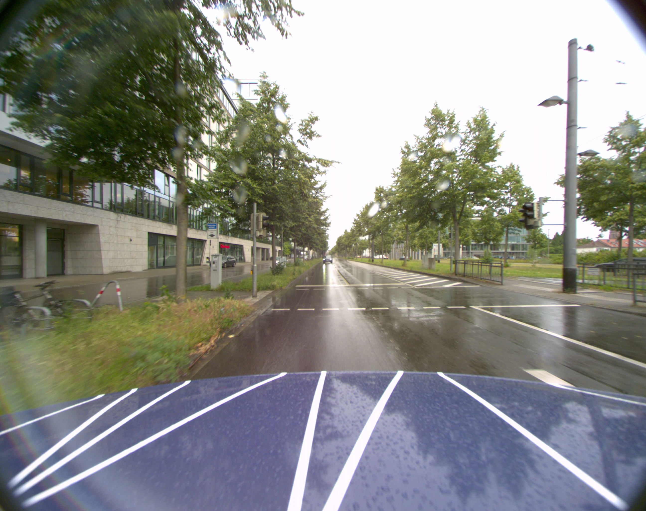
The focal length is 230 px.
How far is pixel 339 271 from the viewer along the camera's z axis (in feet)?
60.4

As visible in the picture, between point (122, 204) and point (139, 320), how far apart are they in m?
19.8

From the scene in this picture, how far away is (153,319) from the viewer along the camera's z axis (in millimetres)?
4824

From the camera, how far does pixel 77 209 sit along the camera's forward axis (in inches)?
586

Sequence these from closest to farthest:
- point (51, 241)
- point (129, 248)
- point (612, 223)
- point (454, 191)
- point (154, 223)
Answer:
point (454, 191)
point (51, 241)
point (129, 248)
point (154, 223)
point (612, 223)

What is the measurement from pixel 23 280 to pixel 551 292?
26.6 meters

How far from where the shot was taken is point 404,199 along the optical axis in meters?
15.8

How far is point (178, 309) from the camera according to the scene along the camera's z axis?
203 inches

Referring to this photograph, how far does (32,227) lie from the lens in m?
14.3

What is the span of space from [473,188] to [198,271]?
23168mm

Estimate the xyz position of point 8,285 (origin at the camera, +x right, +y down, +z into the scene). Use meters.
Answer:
(-16.42, 1.40, 11.78)

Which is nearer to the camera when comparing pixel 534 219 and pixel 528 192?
pixel 534 219

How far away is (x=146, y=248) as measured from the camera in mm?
20563

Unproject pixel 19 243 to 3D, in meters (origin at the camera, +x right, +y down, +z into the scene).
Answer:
(-19.80, -0.94, 14.71)

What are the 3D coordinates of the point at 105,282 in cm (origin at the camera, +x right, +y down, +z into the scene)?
(-1278, 143, 1323)

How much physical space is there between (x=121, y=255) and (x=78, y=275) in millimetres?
2794

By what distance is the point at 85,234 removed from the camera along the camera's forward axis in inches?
642

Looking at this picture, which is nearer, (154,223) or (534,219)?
(534,219)

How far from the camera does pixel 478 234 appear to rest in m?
45.0

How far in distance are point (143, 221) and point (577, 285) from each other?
28.0 meters

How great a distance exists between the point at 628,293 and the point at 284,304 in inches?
419

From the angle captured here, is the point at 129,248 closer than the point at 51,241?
No

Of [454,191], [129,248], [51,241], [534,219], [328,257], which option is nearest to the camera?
[534,219]
